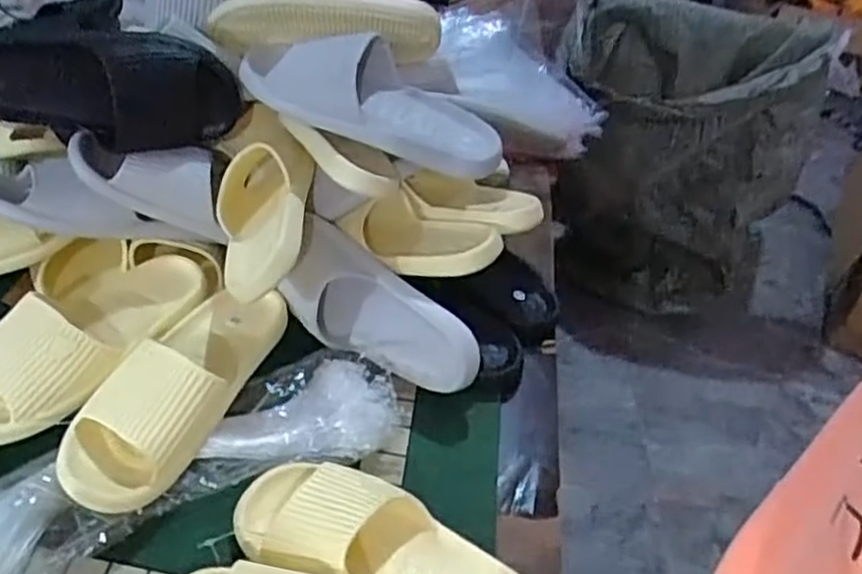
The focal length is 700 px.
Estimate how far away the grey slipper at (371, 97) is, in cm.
70.8
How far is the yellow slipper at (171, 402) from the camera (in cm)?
62.6
